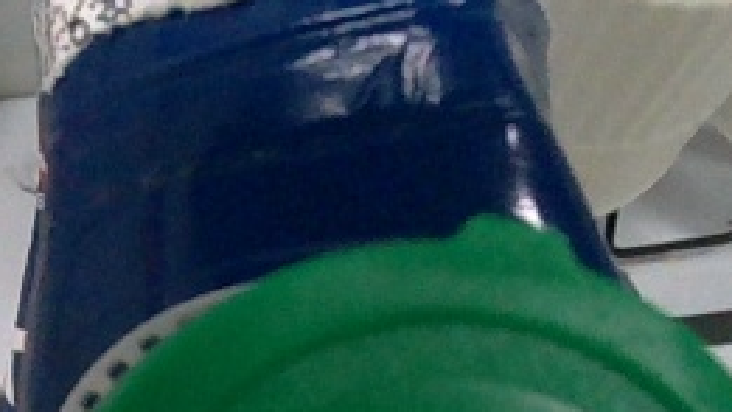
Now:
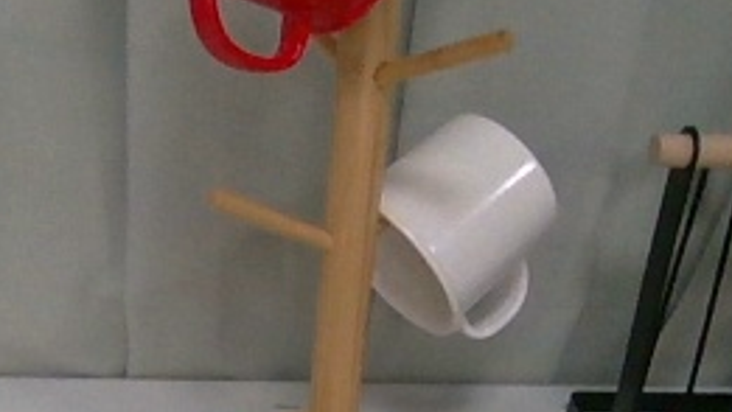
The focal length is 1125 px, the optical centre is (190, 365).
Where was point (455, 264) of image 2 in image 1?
out of view
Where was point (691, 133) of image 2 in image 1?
out of view
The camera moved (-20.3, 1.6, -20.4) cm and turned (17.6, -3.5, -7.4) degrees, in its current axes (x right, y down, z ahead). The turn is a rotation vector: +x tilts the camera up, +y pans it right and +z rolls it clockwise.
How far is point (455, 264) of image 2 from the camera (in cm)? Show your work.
In image 1: out of view, so can't triangulate
Depth by eye ≈ 44.5 cm
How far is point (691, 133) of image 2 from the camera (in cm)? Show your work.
In image 1: out of view, so can't triangulate
Depth by eye ≈ 46.4 cm
